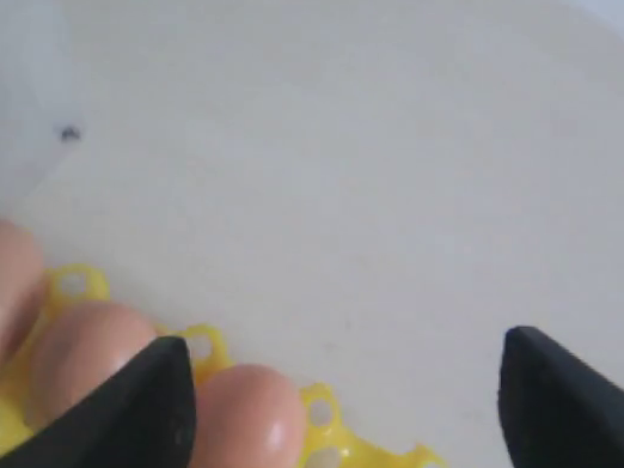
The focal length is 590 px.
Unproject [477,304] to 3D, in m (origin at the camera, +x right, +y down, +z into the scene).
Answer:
(0.082, 0.035, 0.290)

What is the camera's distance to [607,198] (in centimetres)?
32.9

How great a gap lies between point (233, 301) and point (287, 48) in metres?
0.139

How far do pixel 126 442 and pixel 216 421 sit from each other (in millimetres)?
90

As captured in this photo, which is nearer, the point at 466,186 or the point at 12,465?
the point at 12,465

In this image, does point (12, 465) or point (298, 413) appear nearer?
point (12, 465)

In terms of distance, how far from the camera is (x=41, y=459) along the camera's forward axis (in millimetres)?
78

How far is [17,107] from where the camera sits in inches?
9.04

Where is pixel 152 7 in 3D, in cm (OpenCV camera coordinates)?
(-8.0, -11.4, 29.9)

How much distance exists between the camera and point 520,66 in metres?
0.346

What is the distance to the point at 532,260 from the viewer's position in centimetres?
30.6

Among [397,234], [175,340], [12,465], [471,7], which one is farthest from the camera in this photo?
[471,7]

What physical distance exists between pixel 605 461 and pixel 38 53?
222 mm

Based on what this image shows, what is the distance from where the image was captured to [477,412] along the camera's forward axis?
0.895ft

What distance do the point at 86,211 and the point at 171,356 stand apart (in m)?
0.171

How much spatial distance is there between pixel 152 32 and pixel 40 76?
3.07 inches

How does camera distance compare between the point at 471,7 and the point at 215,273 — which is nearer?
the point at 215,273

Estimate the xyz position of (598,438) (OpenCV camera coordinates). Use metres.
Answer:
(0.039, 0.027, 0.079)

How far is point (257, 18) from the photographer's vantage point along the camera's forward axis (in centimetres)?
31.3

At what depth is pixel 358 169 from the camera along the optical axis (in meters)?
0.299

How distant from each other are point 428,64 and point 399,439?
0.660ft

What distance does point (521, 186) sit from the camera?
31.9 cm

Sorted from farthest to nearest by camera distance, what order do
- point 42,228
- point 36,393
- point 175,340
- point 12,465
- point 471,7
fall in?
point 471,7 > point 42,228 > point 36,393 > point 175,340 > point 12,465
